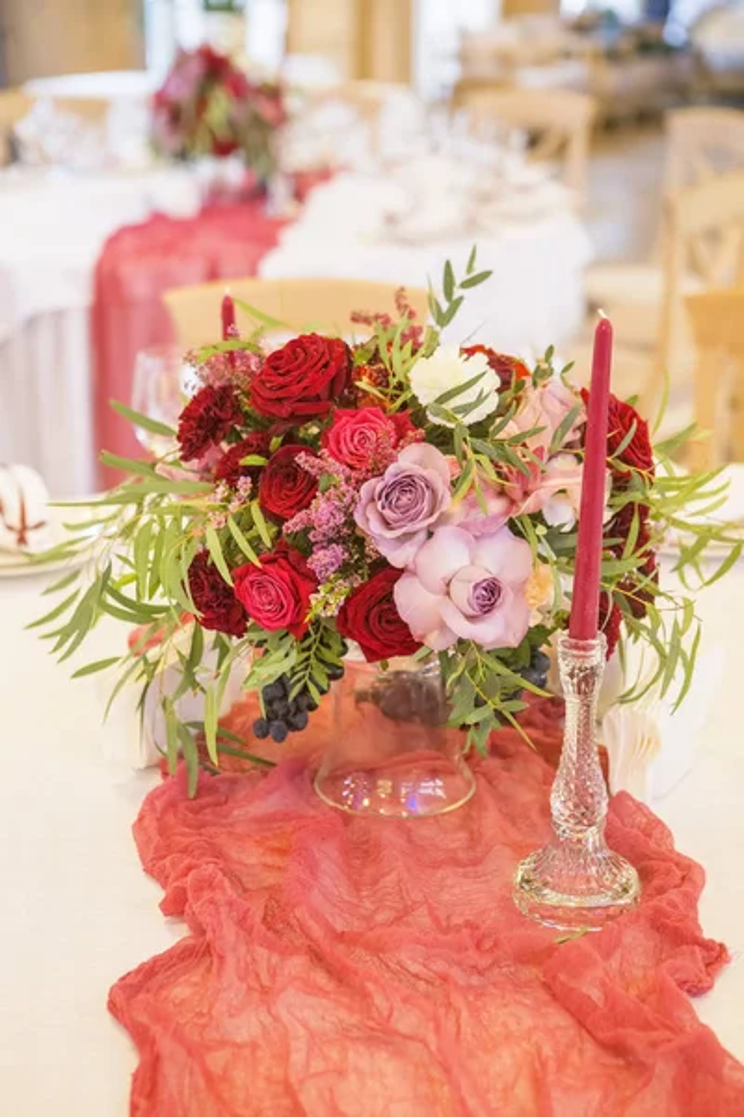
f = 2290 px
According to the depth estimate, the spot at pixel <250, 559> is six feet from the camera.
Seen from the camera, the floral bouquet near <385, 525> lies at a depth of six feet.
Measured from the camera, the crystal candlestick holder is six feet away.
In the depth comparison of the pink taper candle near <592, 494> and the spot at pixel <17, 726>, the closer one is the pink taper candle near <592, 494>.
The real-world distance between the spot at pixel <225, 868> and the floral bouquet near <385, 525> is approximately one foot.
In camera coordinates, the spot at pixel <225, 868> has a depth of six feet.
